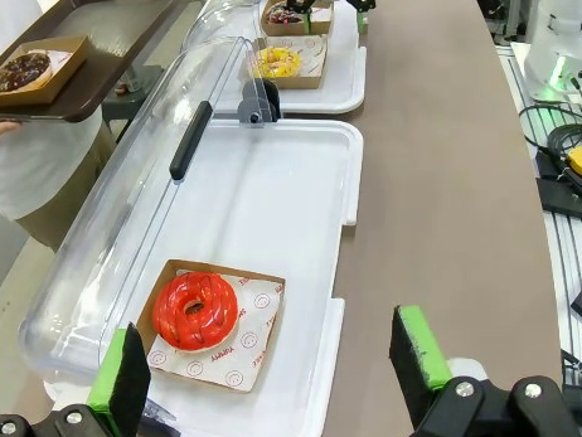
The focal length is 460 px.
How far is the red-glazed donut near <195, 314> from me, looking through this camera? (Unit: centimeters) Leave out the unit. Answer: 47.0
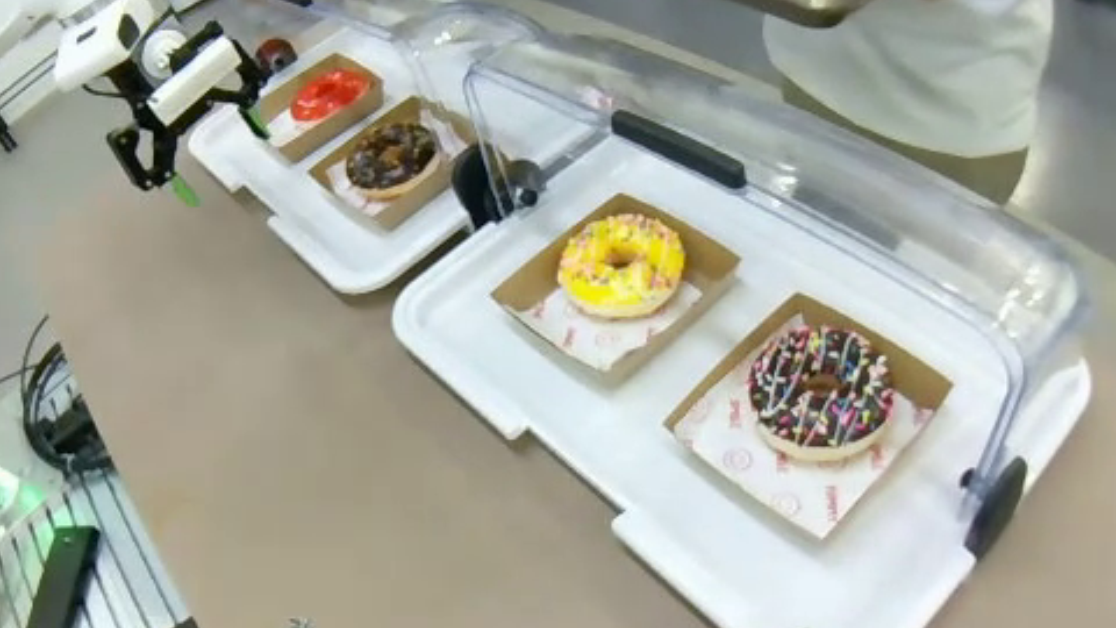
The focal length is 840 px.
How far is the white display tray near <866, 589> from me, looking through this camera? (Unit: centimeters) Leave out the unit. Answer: 44.7
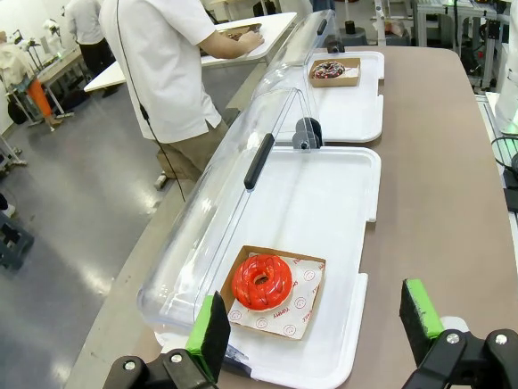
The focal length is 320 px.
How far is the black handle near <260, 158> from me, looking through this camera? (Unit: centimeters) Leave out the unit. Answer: 40.2
